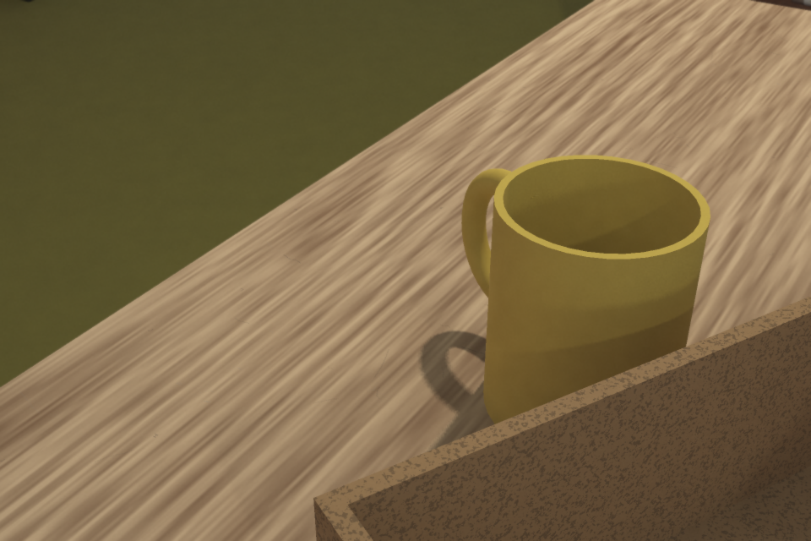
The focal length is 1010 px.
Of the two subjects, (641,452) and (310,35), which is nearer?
(641,452)

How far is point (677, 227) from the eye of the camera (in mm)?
350

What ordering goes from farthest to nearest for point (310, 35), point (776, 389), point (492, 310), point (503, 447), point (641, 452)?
point (310, 35) → point (492, 310) → point (776, 389) → point (641, 452) → point (503, 447)

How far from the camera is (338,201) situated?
50.6 centimetres

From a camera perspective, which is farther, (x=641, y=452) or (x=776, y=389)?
(x=776, y=389)

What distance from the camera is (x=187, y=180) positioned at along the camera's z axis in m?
1.904

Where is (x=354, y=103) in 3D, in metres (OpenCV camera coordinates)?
(-0.112, -0.366, 2.207)

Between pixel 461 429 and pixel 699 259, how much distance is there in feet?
0.342

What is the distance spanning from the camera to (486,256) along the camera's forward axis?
0.401m

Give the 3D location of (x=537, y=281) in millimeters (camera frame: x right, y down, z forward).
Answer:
(42, 3, 317)

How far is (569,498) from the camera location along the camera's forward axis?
276 mm

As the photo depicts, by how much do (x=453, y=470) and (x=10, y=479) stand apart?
177 mm

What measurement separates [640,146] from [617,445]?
31.4 cm

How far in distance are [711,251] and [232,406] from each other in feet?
0.765

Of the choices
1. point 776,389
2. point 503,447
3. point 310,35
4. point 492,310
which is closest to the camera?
point 503,447

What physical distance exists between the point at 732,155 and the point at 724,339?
0.293 metres

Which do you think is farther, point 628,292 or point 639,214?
point 639,214

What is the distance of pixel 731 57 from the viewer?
0.673m

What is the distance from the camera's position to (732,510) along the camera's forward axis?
326 millimetres

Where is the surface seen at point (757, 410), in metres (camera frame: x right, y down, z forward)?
(0.107, 0.043, 0.306)

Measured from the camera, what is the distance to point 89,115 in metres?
2.154

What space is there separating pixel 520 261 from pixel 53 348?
127.4 centimetres

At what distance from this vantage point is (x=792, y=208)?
50.0cm
